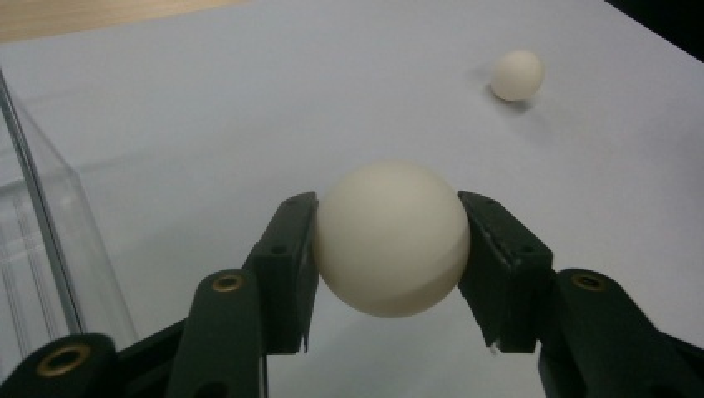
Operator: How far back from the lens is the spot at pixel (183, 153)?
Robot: Estimated at 0.22 meters.
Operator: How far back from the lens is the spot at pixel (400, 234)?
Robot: Estimated at 0.07 meters.
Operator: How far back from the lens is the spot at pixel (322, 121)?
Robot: Estimated at 0.25 meters.
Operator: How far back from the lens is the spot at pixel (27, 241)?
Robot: Estimated at 0.17 meters.
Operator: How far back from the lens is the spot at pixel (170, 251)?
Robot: Estimated at 0.18 meters.
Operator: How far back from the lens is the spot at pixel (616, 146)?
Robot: Estimated at 0.30 meters.
